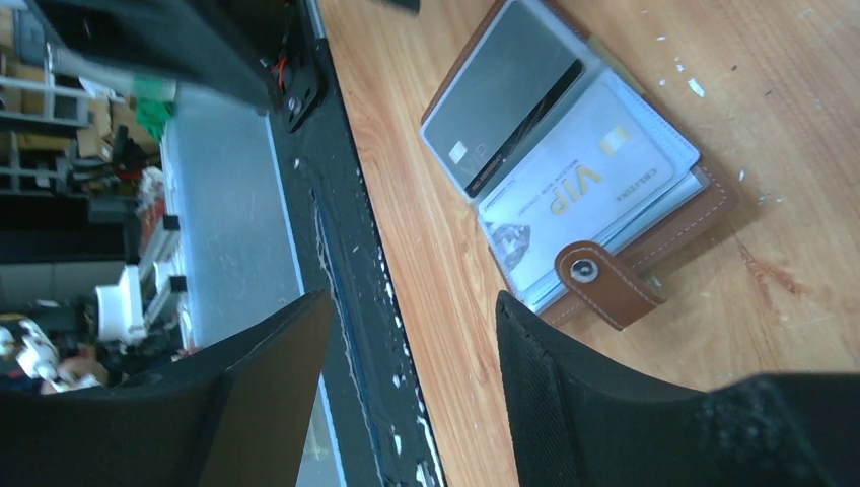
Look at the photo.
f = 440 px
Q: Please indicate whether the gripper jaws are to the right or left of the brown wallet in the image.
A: left
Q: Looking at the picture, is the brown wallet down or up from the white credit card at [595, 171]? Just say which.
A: down
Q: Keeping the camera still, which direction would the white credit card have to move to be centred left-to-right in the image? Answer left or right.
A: left
